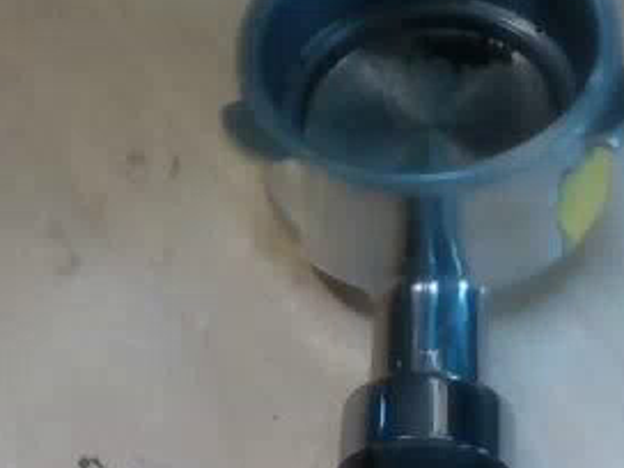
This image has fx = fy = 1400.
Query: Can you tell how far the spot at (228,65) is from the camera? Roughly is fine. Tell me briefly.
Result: Along the camera's viewing axis, the spot at (228,65) is 10 inches out.
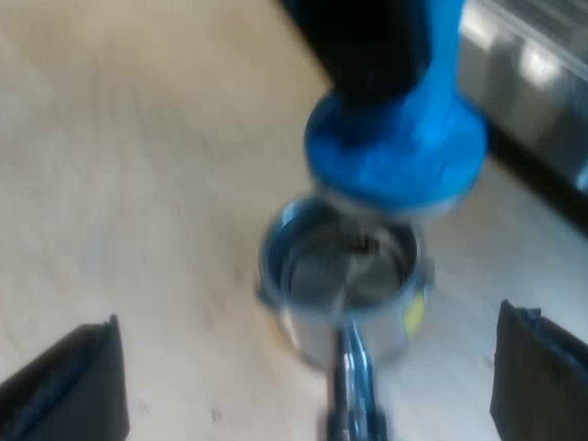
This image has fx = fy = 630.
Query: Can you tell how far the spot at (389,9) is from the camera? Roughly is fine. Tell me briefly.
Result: Along the camera's viewing axis, the spot at (389,9) is 5 inches out.
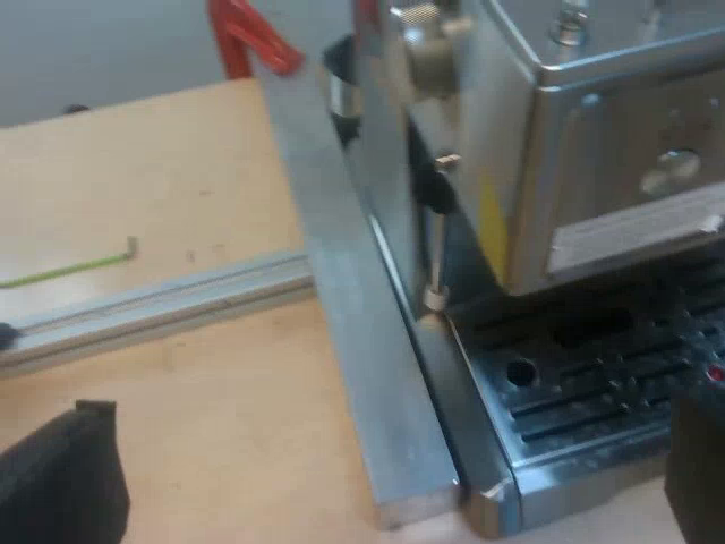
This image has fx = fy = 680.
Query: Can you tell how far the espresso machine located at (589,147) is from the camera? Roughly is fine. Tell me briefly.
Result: Along the camera's viewing axis, the espresso machine located at (589,147) is 8 inches out.
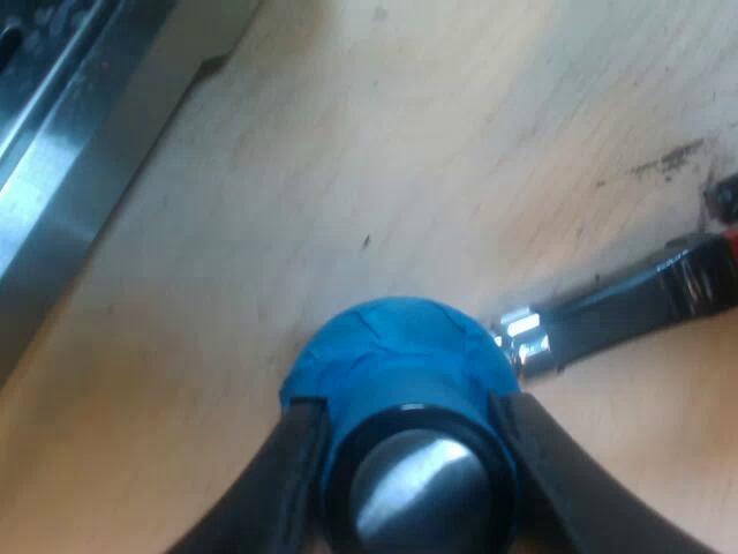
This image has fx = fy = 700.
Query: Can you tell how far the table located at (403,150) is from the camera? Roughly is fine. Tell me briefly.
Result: Along the camera's viewing axis, the table located at (403,150) is 10 inches out.
